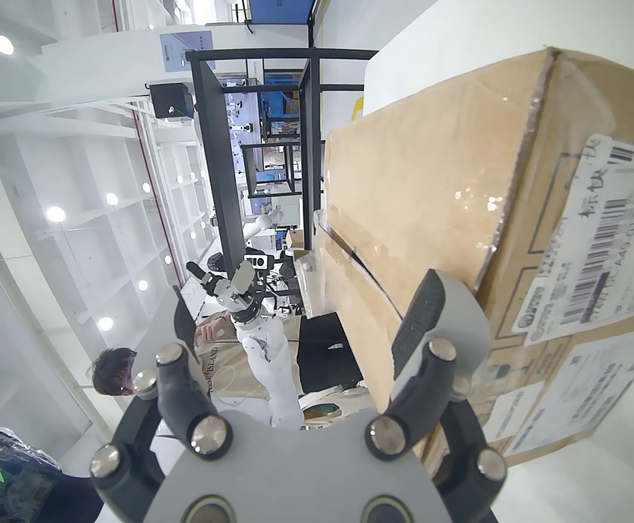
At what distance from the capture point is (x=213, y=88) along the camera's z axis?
2.610ft

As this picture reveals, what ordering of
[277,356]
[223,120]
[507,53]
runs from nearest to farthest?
[507,53], [277,356], [223,120]

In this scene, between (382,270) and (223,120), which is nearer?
(382,270)

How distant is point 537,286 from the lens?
0.296 ft

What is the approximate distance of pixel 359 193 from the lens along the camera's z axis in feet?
0.591

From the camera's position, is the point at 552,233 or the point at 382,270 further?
the point at 382,270

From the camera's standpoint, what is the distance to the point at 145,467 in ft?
0.205

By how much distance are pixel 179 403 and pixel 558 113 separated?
0.141 m

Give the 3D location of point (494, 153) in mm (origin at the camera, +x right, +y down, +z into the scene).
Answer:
(65, -38, 80)

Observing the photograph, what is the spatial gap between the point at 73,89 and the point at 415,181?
5.147 meters

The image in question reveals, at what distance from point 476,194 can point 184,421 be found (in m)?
0.115

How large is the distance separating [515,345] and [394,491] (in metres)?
0.092

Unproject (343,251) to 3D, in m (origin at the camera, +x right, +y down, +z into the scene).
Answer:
(0.031, -0.008, 0.228)

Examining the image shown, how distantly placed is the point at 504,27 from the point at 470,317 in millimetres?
312

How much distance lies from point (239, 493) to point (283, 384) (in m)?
0.605

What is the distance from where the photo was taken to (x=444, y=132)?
0.308ft

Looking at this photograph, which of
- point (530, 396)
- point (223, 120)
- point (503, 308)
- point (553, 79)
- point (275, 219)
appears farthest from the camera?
point (275, 219)

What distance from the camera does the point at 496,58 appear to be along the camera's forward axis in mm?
218

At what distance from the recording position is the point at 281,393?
0.599 metres

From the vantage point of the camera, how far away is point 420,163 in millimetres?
105

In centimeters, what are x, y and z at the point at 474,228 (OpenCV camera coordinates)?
(5.8, -1.1, 8.2)

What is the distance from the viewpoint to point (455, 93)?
9.3 centimetres

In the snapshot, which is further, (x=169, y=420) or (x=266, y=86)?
(x=266, y=86)
